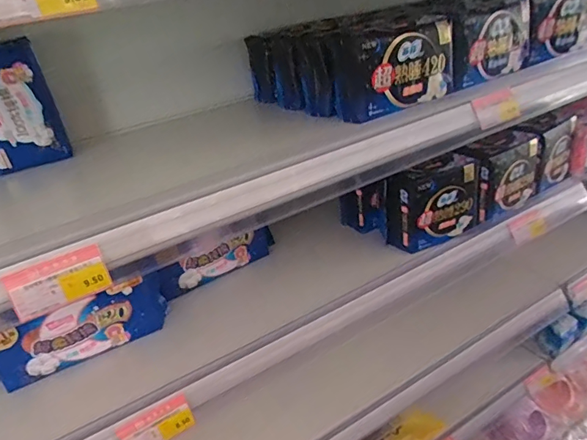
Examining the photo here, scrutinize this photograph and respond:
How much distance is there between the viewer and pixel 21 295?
341mm

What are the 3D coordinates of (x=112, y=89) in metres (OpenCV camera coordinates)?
(-0.254, -0.183, 0.626)

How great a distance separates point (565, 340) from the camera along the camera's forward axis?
3.142 feet

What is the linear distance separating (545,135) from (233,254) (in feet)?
1.634

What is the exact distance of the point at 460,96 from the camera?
0.546m

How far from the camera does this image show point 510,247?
0.689 m

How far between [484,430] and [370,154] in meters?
0.858

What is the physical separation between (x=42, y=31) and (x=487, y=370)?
0.974 metres

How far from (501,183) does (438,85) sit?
19.3 centimetres

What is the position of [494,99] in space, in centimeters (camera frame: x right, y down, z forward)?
(24.9, -15.0, 55.5)

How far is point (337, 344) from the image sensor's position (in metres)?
0.778

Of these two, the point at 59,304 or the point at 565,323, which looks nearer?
the point at 59,304

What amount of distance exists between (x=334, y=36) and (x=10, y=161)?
16.23 inches

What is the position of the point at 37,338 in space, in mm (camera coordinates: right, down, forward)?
(-277, 129, 484)

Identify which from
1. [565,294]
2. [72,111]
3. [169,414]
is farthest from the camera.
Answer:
[565,294]

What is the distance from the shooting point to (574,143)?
0.740 metres

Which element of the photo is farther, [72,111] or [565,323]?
[565,323]

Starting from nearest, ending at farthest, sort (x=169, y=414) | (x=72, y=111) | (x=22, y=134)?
(x=169, y=414) → (x=22, y=134) → (x=72, y=111)

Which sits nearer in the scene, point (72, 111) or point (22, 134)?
point (22, 134)

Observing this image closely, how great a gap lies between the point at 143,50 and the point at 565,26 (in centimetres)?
59.6

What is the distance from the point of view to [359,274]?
0.741m

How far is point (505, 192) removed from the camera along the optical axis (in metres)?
0.656

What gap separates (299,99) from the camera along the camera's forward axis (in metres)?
0.616
